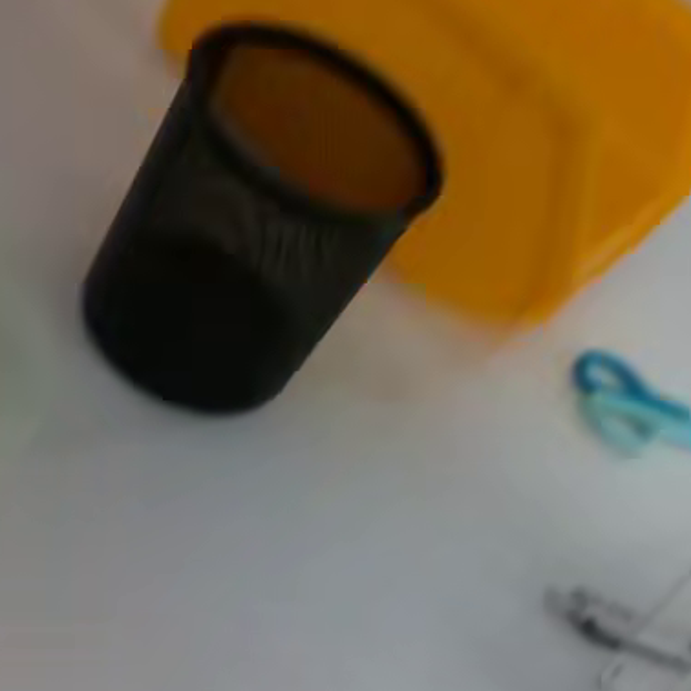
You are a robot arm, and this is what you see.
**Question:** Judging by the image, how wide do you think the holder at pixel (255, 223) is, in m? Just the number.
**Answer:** 0.08

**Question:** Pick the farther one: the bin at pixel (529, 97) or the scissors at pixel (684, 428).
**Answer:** scissors

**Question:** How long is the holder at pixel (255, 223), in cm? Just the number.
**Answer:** 12

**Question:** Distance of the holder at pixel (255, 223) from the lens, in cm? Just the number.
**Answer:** 31

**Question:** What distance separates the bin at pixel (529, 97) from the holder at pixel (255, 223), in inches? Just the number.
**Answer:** 5

